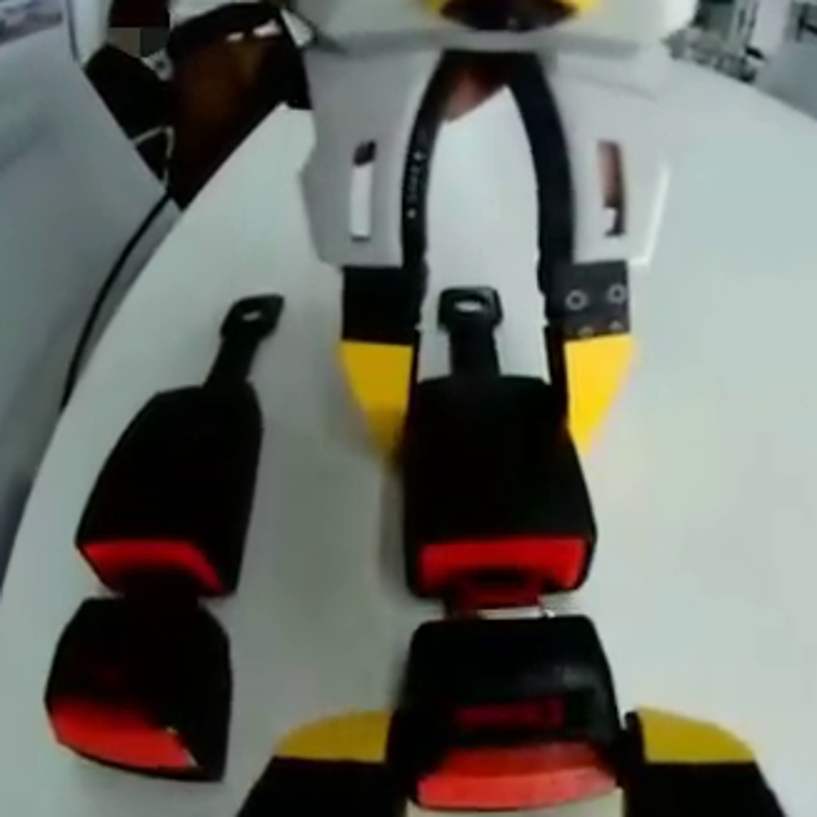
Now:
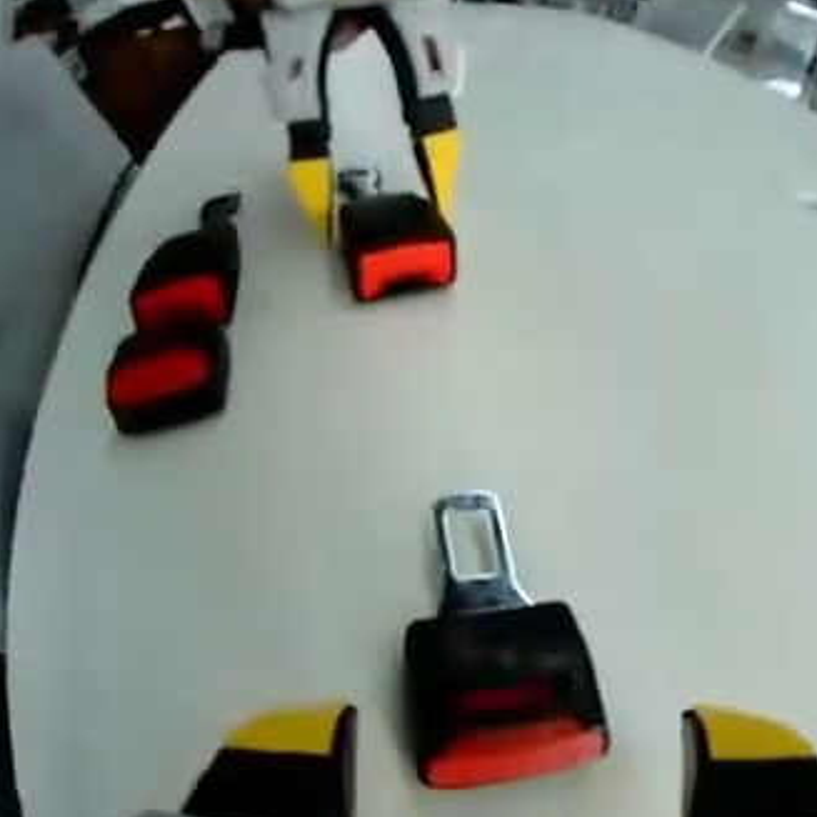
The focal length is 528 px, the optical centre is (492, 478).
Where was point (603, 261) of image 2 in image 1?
[787, 513]
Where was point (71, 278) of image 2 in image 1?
[56, 395]
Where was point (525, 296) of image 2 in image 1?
[681, 596]
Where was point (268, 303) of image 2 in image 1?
[284, 552]
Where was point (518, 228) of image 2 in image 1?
[672, 438]
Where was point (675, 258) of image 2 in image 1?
out of view
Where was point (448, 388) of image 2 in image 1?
hidden
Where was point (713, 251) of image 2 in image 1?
out of view
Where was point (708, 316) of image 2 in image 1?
out of view
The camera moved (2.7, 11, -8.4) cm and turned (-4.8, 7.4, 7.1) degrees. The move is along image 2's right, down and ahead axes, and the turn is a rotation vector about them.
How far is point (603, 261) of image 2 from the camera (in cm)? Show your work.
Same point in image 1: (787, 513)
Lens distortion: too large to triangulate
Depth by eye ≈ 28.0 cm
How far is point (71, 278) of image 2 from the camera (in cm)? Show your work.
Same point in image 1: (56, 395)
Lens distortion: too large to triangulate
Depth by eye ≈ 26.1 cm
